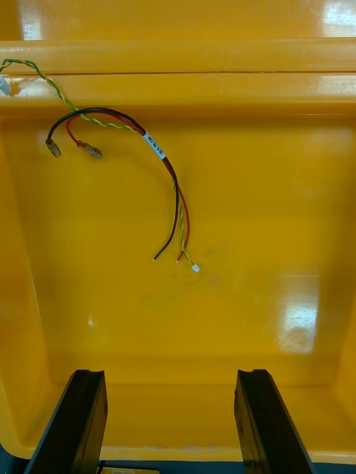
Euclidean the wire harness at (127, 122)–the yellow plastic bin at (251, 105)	7.4 cm
